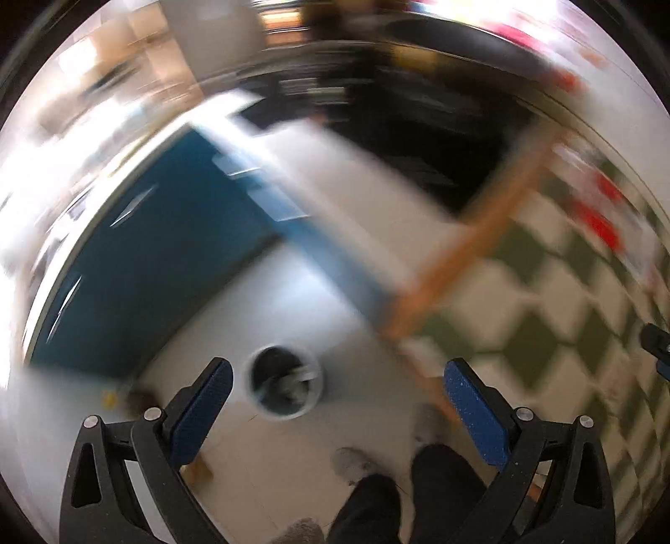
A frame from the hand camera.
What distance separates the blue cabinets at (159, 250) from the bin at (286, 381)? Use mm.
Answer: Looks like 665 millimeters.
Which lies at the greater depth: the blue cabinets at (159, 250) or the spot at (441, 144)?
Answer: The blue cabinets at (159, 250) sits farther back.
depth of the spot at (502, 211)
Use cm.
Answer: The spot at (502, 211) sits about 25.9 centimeters away.
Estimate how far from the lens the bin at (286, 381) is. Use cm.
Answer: About 87.0 centimeters from the camera.
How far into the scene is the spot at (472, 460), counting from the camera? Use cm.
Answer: The camera is 70.5 centimeters from the spot at (472, 460).
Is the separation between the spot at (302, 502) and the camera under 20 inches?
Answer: No
